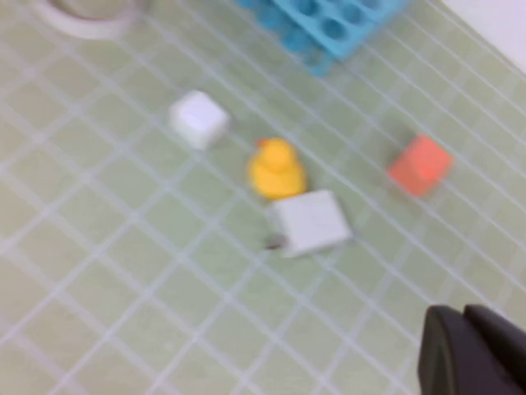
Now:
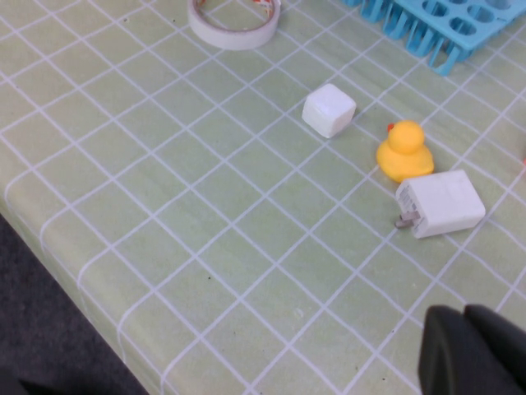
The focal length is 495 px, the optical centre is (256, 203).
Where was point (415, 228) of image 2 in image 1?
[285, 249]
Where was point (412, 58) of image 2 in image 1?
[288, 55]
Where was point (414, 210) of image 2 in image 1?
[284, 233]
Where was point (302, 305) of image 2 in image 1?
[172, 338]
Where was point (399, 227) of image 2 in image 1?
[270, 247]
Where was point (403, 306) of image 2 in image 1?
[273, 330]
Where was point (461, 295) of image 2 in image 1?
[327, 315]
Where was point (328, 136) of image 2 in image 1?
[200, 147]
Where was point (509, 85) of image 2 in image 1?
[377, 89]
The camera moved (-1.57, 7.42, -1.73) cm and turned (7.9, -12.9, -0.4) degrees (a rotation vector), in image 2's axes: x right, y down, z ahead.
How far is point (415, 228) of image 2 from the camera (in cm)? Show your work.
Match in image 1: (285, 249)
Lens distortion: small
Corrected for the turn = (285, 249) rotated by (-7.9, 12.9, 0.4) degrees = (402, 323)
Shift in y = 323 - 228 = 95 px
Pixels from centre = 323 - 203 = 120 px
Depth = (focal length × move down - pixels from centre × move ahead) / shift = (495 × 7.42 - 120 × (-1.73)) / 95 = (3672.9 - (-207.6)) / 95 = 3880.5 / 95 = 40.8 cm
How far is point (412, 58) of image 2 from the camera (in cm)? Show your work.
Match in image 1: (288, 55)
Lens distortion: small
Corrected for the turn = (288, 55) rotated by (-7.9, 12.9, 0.4) degrees = (402, 123)
Shift in y = 123 - 58 = 65 px
Pixels from centre = 123 - 203 = -80 px
Depth = (focal length × move down - pixels from centre × move ahead) / shift = (495 × 7.42 - (-80) × (-1.73)) / 65 = (3672.9 - 138.4) / 65 = 3534.5 / 65 = 54.4 cm
